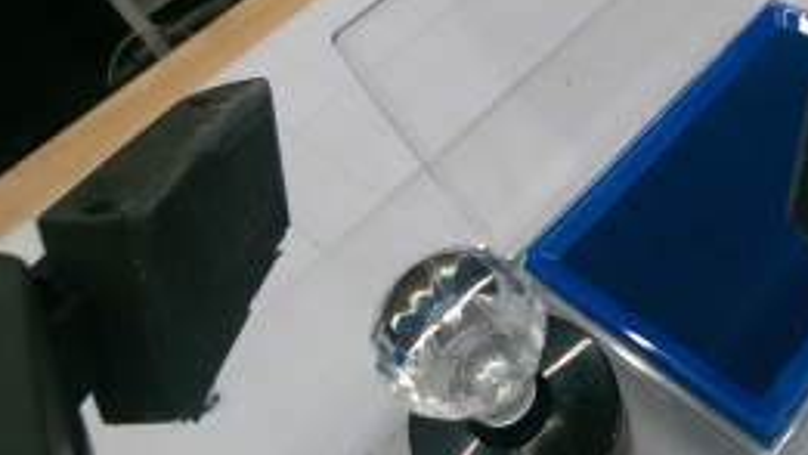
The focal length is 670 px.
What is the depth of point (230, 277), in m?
0.084
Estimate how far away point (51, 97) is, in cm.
151.0
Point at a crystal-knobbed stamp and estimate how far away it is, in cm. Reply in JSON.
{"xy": [481, 388], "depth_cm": 12.3}
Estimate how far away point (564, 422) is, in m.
0.153
